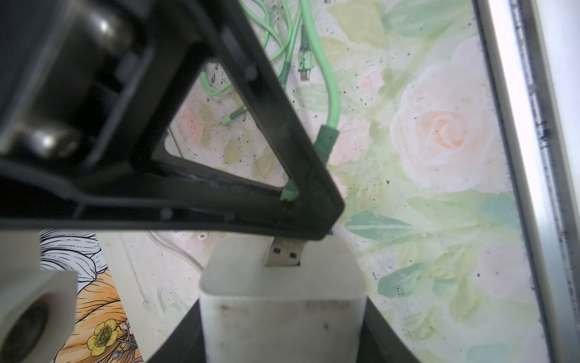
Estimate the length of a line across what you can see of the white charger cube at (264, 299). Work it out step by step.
Physical size ≈ 5.5 cm
Edge pixels: (199, 299), (365, 299)
Size in the image = 365 − 199 = 166 px
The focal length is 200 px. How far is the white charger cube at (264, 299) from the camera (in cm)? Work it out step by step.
Depth = focal length × physical size / size in the image = 200 × 5.5 / 166 = 6.6 cm
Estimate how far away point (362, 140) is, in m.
0.175
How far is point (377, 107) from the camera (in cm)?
16.5
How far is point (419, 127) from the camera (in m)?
0.155
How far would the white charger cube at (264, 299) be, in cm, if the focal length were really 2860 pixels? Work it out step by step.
Depth = focal length × physical size / size in the image = 2860 × 5.5 / 166 = 94.8 cm
